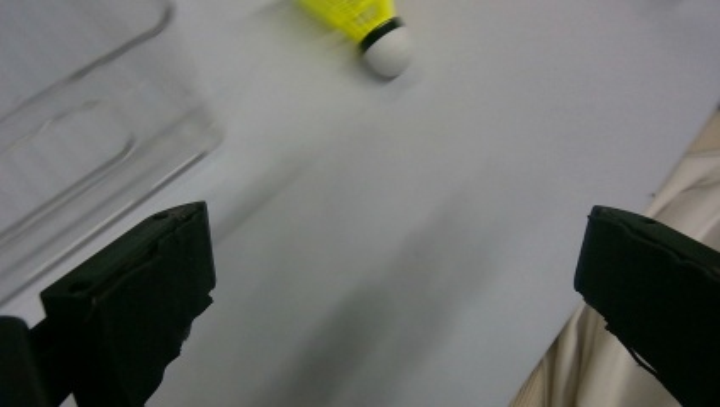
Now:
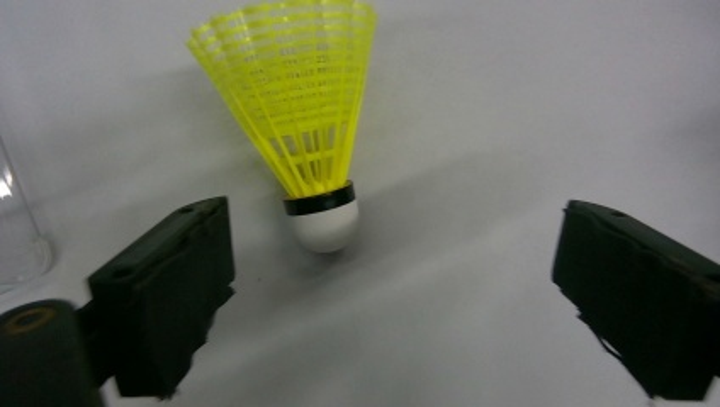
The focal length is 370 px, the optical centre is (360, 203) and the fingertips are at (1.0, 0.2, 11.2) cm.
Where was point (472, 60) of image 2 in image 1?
out of view
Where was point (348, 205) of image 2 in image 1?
[398, 30]
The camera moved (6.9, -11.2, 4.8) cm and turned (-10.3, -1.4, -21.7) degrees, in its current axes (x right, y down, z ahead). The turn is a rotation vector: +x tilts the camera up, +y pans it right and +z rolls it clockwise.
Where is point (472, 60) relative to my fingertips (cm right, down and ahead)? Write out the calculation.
In image 1: out of view, so can't triangulate
Depth by eye ≈ 17.2 cm
Right of the camera = (x - centre x) · depth / focal length = (472 - 360) · 17.2 / 370 = 5.2 cm
Down from the camera = (y - centre y) · depth / focal length = (60 - 203) · 17.2 / 370 = -6.6 cm
From the fingertips = (right, down, depth) - fingertips = (5.2, -6.6, 17.2) - (1.0, 0.2, 11.2) = (4.2, -6.8, 6.0) cm
Between the fingers? no
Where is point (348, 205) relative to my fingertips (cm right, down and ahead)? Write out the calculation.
In image 1: (398, 30)
Lens distortion: small
Without the rotation = (398, 30) rotated by (10.3, 1.4, 21.7) degrees = (493, -27)
Parallax in y = -27 - 205 = -232 px
Pixels from centre = -27 - 203 = -230 px
Depth = (focal length · move down - pixels from centre · move ahead) / parallax = (370 · (-11.2) - (-230) · 4.8) / (-232) = (-4144 - (-1104)) / (-232) = -3040 / (-232) = 13.1 cm
Right of the camera = (x - centre x) · depth / focal length = (348 - 360) · 13.1 / 370 = -0.4 cm
Down from the camera = (y - centre y) · depth / focal length = (205 - 203) · 13.1 / 370 = 0.1 cm
From the fingertips = (right, down, depth) - fingertips = (-0.4, 0.1, 13.1) - (1.0, 0.2, 11.2) = (-1.4, -0.1, 1.9) cm
Between the fingers? no
